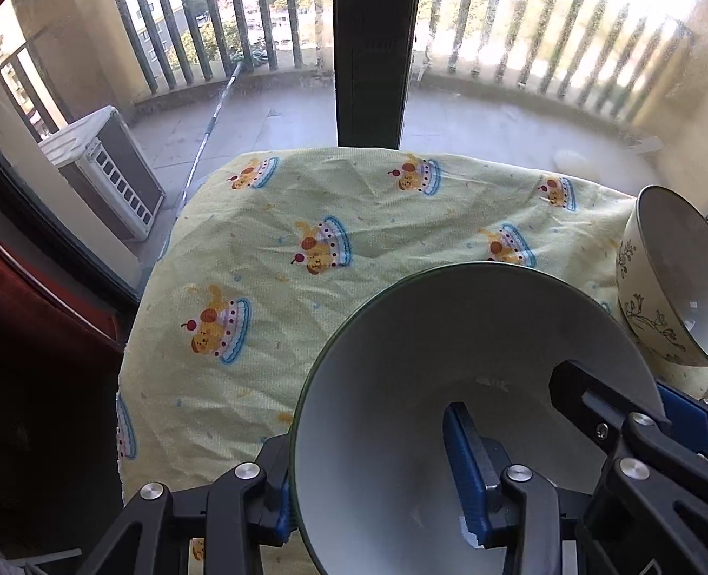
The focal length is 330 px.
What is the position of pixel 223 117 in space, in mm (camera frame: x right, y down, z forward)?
(-661, -861, 1421)

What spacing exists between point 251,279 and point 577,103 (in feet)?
7.339

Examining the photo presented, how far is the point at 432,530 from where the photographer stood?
8.9 centimetres

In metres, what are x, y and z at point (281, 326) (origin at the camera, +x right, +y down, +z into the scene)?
(-0.039, 0.020, 0.173)

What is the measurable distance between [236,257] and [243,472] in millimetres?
139

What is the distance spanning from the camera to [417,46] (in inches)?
55.37

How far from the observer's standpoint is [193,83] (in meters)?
1.565

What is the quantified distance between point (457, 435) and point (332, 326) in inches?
3.94

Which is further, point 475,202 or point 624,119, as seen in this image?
point 624,119

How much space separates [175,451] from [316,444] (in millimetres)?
113

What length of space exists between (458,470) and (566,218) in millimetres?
208

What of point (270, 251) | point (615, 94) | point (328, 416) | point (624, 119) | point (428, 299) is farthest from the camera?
point (624, 119)

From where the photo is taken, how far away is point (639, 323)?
13.8 centimetres

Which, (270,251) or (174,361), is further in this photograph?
(270,251)

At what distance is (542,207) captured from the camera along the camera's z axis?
210mm

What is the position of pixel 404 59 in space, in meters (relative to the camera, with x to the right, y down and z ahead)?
(0.043, -0.228, 0.270)

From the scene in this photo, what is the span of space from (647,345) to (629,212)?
0.142 m

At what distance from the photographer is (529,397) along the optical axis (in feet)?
0.362

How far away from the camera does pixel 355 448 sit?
0.090 metres

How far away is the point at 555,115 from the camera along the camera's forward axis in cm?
146.6

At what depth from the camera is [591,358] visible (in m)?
0.095

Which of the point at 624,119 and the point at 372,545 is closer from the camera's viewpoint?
the point at 372,545

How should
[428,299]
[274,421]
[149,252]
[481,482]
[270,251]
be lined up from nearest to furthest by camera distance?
1. [481,482]
2. [428,299]
3. [274,421]
4. [270,251]
5. [149,252]
